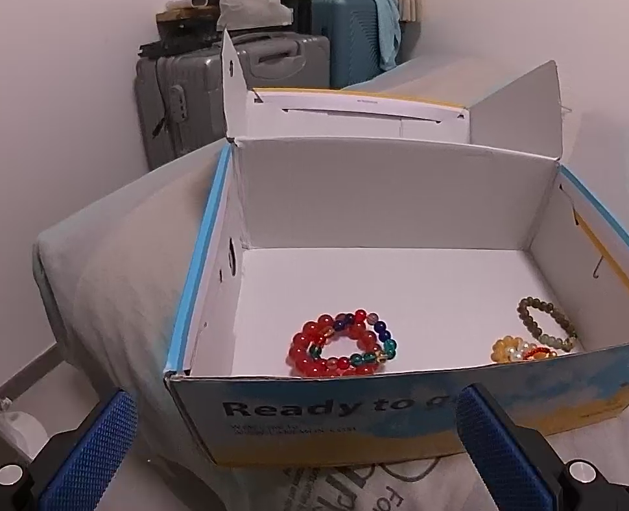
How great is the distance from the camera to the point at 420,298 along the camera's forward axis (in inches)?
14.07

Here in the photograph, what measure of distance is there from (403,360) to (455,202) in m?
0.173

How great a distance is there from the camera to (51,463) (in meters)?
0.063

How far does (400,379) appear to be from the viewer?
16.3 cm

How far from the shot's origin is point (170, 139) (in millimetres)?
833

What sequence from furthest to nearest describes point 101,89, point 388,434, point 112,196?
point 101,89, point 112,196, point 388,434

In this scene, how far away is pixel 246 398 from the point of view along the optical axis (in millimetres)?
166

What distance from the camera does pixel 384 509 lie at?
23.6 centimetres

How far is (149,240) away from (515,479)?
40.6 centimetres

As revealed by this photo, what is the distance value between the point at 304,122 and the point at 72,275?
372 millimetres

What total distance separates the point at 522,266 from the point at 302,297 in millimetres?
247

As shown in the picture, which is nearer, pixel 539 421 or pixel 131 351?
pixel 539 421

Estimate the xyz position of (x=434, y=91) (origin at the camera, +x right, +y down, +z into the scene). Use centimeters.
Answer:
(31.5, -43.1, 95.3)

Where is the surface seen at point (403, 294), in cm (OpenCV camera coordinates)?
(8.2, 3.5, 36.0)

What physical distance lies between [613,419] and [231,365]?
13.03 inches

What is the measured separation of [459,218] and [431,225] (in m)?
0.031

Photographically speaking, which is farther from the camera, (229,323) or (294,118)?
(294,118)

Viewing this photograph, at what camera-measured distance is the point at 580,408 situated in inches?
8.71

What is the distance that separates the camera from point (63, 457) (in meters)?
0.066

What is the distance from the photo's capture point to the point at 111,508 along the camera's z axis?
0.638m

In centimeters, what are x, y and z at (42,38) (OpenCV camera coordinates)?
(-54.8, -46.3, 59.0)

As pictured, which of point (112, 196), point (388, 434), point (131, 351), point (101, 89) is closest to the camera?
point (388, 434)

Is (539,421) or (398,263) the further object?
(398,263)
